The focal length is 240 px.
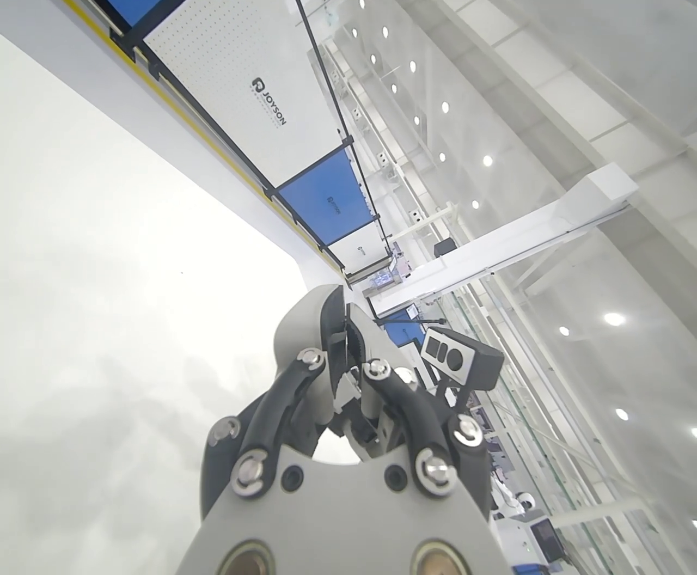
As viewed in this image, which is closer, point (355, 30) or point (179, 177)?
point (179, 177)

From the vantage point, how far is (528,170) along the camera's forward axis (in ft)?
9.679

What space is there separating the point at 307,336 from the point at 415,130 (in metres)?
5.640

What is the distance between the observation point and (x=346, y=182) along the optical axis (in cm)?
205.8

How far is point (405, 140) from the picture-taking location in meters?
4.694

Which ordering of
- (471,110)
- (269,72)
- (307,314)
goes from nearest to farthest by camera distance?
1. (307,314)
2. (269,72)
3. (471,110)

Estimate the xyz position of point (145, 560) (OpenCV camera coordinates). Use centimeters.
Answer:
(-14.0, 19.7, 17.6)

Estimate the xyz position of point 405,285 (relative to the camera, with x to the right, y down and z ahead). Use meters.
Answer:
(0.910, -0.041, 3.234)

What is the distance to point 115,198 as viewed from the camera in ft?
0.857

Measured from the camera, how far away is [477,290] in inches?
176.49

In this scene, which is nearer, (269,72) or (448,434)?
(448,434)

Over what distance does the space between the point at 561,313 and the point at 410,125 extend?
13.419 ft

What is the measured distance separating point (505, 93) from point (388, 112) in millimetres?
2351

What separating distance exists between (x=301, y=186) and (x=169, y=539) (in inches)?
81.67

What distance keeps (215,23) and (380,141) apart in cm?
409.7

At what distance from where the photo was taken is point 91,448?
17.3 cm

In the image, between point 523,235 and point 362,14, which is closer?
point 523,235

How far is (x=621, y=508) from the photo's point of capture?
3175mm

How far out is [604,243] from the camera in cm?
261.4

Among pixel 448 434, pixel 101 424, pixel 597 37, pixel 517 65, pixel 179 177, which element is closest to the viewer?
pixel 448 434

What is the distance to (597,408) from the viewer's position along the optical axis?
11.232ft

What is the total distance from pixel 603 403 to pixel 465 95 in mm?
4646

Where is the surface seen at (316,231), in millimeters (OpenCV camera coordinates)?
(-224, -604, 2533)
